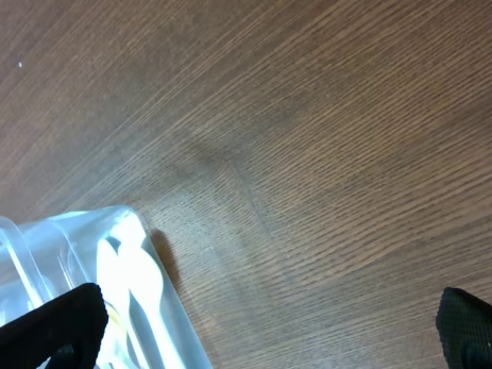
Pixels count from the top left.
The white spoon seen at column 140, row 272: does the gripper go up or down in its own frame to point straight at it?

Down

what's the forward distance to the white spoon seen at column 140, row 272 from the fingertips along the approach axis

13.7cm

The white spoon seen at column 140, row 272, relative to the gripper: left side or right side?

Left

